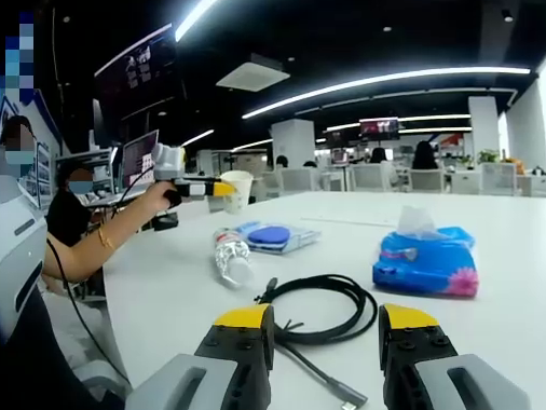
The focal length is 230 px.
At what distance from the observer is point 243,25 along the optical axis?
219.1cm

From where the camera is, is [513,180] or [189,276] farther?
[513,180]

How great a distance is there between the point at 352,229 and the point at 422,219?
1.013ft

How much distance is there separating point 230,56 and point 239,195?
3.332 m

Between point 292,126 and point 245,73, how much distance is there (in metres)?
1.937

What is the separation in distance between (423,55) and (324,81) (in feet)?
6.448

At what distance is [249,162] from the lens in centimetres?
539.4

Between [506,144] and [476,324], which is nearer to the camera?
[476,324]

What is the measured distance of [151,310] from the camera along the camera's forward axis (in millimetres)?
263

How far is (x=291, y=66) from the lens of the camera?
3.331 meters

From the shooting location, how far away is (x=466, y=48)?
5.935ft

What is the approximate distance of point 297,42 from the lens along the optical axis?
103.36 inches

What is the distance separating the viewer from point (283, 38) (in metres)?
2.519

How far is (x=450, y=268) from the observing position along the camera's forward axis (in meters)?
0.195

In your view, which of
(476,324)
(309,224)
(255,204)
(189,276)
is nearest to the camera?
(476,324)

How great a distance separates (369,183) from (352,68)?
234.7 cm

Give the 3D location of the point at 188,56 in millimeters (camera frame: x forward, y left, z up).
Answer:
(2745, 1392, 2173)

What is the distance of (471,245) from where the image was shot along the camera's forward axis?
197 mm

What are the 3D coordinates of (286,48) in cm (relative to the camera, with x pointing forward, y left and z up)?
(277.5, -8.1, 228.3)

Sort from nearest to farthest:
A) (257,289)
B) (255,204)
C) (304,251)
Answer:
(257,289) → (304,251) → (255,204)

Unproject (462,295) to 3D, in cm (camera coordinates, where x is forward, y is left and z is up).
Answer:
(18.6, -21.8, -11.1)

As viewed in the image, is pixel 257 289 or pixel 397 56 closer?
pixel 257 289

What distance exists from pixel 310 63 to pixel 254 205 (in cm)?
314.3
